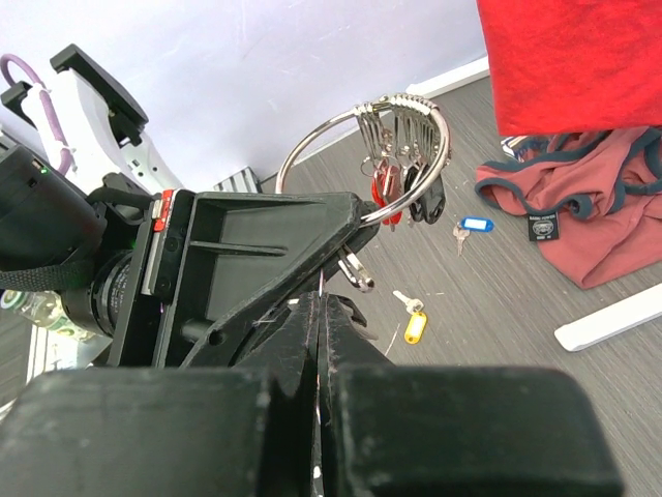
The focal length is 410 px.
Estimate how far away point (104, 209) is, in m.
0.25
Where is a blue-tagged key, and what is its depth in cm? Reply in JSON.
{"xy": [483, 225], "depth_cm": 62.5}
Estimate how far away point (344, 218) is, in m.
0.15
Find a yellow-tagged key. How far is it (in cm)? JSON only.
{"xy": [415, 330], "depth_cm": 58.2}
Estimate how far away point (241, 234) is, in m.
0.18
